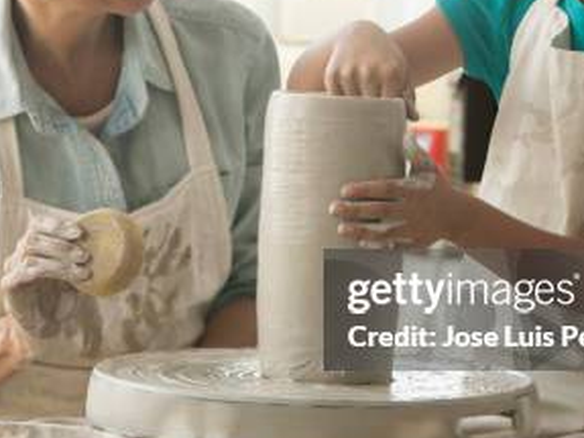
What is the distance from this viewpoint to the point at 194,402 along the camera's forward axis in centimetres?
131

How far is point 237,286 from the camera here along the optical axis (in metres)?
2.01

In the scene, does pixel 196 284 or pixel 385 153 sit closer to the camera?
pixel 385 153

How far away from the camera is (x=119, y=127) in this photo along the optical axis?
190cm

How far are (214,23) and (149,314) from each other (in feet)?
1.38

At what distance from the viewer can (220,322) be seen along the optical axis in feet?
6.44

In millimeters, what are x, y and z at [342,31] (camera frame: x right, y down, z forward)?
(56, -206, 1604)

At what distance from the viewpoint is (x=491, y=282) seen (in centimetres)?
183

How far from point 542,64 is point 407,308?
1.13 ft

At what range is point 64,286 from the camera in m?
1.66

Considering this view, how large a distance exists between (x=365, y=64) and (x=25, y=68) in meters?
0.53

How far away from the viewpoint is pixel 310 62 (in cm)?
169

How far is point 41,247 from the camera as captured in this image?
1478 mm

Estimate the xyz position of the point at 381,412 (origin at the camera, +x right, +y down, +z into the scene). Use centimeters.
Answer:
(8, 17, 130)

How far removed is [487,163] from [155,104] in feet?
1.46

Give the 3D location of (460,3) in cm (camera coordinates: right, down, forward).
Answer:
(22, -28, 188)

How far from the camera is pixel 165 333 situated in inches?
75.7

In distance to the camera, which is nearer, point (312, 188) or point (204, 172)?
point (312, 188)

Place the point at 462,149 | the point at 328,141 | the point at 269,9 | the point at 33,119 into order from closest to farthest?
the point at 328,141 → the point at 33,119 → the point at 462,149 → the point at 269,9

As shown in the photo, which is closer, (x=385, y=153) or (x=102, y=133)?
(x=385, y=153)

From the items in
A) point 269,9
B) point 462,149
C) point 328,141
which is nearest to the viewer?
point 328,141

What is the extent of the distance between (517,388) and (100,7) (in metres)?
0.75

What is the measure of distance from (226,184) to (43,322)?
438 mm
